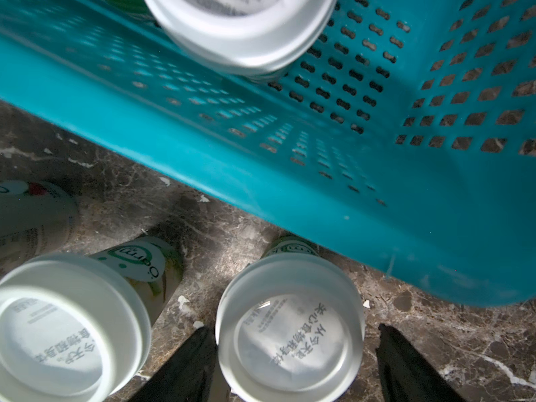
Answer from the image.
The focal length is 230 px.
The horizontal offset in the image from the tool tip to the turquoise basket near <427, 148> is 0.07 m right.
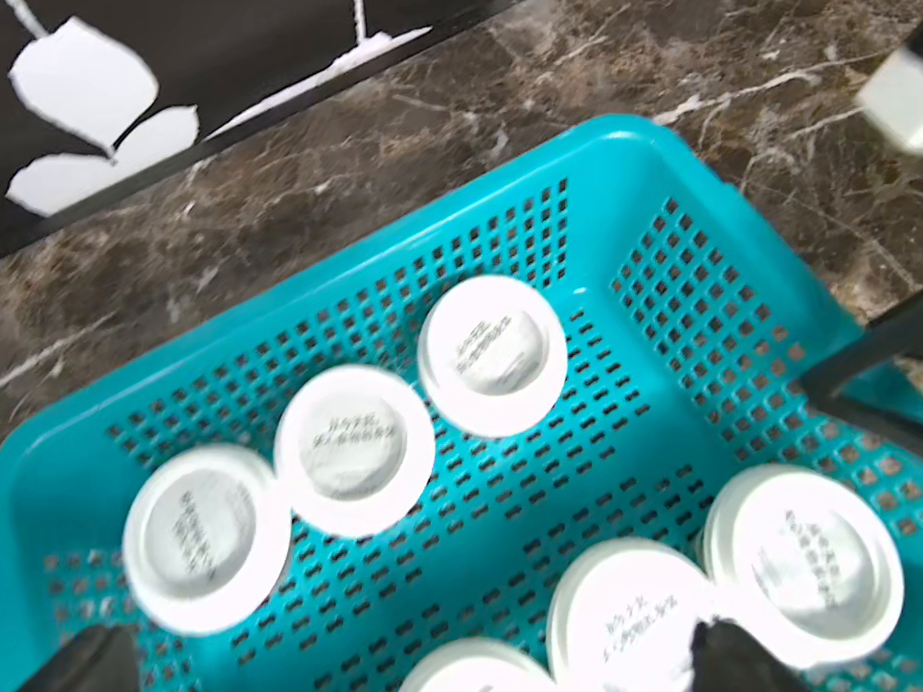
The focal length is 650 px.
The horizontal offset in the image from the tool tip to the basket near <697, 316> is 0.15 m right.
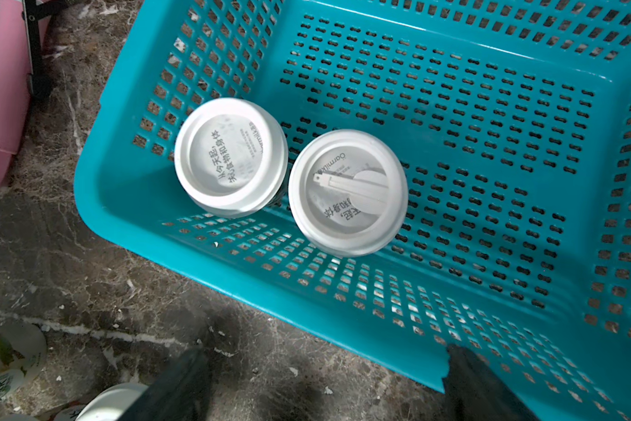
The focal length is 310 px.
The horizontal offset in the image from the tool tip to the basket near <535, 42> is 0.17 m right.
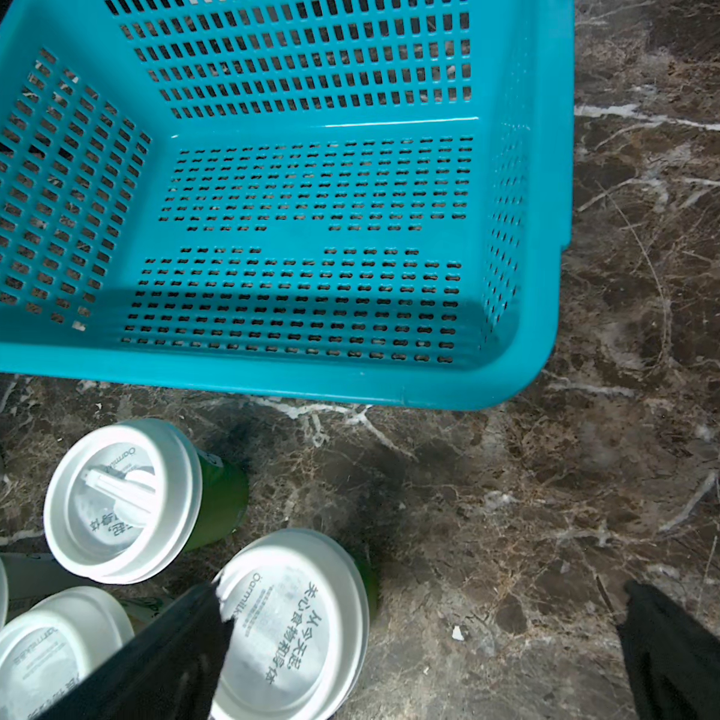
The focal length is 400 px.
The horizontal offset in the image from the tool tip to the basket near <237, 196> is 0.15 m left.
